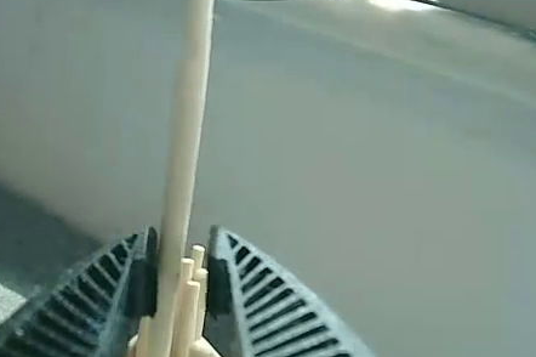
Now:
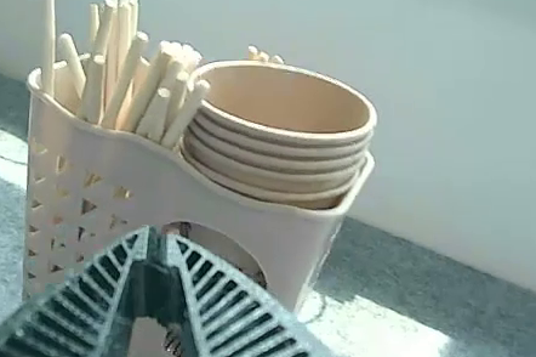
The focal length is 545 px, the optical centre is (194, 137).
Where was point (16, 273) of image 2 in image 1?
out of view
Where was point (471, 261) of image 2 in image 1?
out of view
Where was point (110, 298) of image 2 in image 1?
on the gripper
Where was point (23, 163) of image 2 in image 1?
hidden
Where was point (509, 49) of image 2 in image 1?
out of view
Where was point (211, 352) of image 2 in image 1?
on the gripper
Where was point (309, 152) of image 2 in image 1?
out of view
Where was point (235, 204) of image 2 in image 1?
out of view
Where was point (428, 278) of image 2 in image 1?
out of view
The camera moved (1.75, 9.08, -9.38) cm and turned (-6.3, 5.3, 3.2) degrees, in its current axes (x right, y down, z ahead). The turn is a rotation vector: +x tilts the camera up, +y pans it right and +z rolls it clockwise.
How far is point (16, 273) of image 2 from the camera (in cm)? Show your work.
In image 1: out of view, so can't triangulate
Depth: about 35.8 cm
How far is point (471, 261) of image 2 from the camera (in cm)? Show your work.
In image 1: out of view, so can't triangulate
Depth: about 47.1 cm
